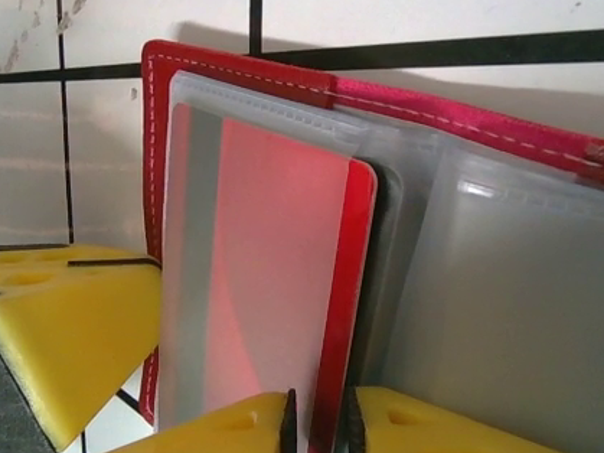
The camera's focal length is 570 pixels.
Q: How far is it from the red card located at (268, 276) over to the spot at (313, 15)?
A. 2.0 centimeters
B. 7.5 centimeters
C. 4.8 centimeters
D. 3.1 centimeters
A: C
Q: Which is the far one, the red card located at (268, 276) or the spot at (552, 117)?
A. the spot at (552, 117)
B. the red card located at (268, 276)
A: B
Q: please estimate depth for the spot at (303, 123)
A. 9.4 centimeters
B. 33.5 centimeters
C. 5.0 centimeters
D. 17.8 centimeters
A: A
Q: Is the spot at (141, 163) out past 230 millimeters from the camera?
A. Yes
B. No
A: B
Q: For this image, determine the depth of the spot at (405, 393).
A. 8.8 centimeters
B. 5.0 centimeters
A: A
